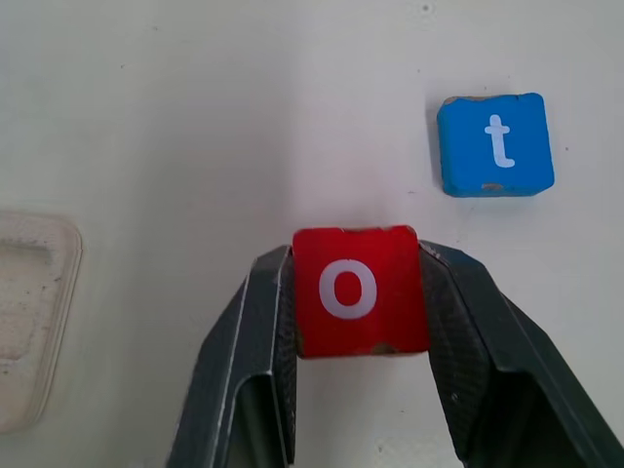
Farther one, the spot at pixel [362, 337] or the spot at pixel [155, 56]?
The spot at pixel [155, 56].

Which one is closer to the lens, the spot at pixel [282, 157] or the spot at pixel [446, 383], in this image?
The spot at pixel [446, 383].

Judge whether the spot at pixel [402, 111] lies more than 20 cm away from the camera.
No.

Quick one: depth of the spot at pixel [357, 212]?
~12.0 cm.

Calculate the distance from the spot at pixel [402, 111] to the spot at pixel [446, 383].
~8.7 cm.

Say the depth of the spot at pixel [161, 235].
~12.0 cm.

